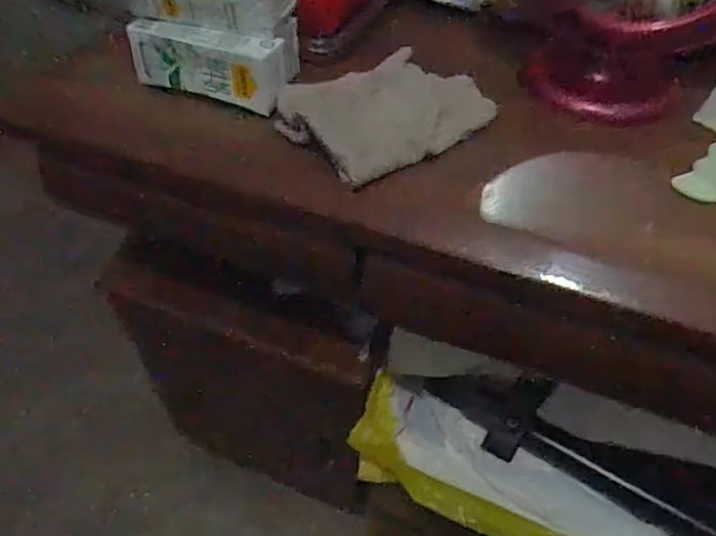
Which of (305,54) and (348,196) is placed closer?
(348,196)

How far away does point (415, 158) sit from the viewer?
43.6cm

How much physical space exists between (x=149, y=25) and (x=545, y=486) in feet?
1.741

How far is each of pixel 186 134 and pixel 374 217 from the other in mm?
169

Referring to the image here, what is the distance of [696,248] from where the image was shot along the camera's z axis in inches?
15.73

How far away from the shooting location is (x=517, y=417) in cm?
60.0

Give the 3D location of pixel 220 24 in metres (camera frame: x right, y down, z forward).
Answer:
(-0.101, -0.179, 0.446)

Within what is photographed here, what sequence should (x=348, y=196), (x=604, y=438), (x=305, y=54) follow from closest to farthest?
(x=348, y=196), (x=305, y=54), (x=604, y=438)

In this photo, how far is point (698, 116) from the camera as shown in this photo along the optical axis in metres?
0.479

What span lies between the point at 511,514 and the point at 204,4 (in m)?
0.517

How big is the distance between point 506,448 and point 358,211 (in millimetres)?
313

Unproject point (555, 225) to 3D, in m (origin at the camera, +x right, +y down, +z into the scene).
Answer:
(0.137, -0.030, 0.426)

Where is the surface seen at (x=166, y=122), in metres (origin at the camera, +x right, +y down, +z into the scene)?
(-0.146, -0.112, 0.467)

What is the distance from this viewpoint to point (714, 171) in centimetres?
43.1

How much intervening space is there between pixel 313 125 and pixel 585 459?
16.01 inches

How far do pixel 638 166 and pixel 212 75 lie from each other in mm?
318

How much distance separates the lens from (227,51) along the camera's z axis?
17.39 inches

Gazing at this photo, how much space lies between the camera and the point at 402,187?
0.431 m

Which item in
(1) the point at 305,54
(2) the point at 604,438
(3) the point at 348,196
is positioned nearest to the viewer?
(3) the point at 348,196

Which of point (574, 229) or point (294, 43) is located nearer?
point (574, 229)

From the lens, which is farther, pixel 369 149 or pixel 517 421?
pixel 517 421

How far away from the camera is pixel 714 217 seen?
16.18 inches

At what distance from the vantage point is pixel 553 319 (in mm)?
433
